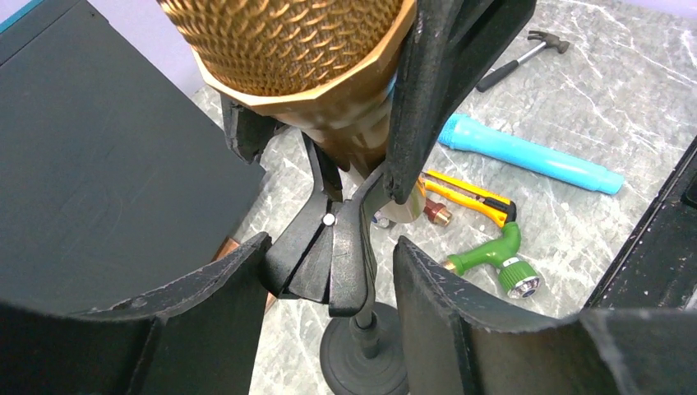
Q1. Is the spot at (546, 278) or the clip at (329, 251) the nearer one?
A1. The clip at (329, 251) is closer to the camera.

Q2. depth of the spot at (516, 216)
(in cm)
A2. I'd estimate 43.7 cm.

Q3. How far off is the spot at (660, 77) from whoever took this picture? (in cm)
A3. 51.5 cm, roughly.

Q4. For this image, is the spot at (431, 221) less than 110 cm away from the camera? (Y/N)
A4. Y

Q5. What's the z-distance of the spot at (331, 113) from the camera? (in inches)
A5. The camera is 3.1 in from the spot at (331, 113).

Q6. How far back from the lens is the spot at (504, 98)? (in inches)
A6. 21.4 in.

